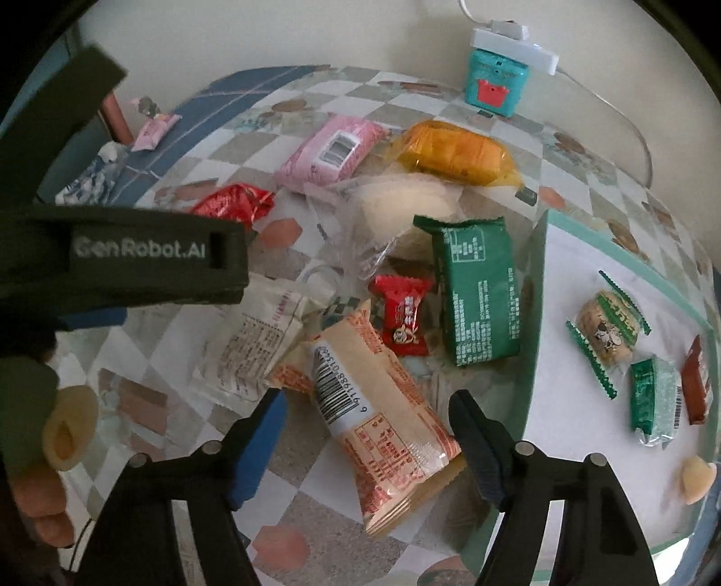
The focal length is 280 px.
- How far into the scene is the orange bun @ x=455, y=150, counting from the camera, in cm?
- 17.1 centimeters
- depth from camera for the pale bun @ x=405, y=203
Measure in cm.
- 14.1 centimeters
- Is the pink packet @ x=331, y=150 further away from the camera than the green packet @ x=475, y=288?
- Yes
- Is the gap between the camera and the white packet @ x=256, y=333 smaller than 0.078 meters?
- No
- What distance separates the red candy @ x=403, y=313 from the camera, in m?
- 0.139 meters
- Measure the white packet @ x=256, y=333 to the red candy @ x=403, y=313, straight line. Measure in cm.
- 7.6 centimeters
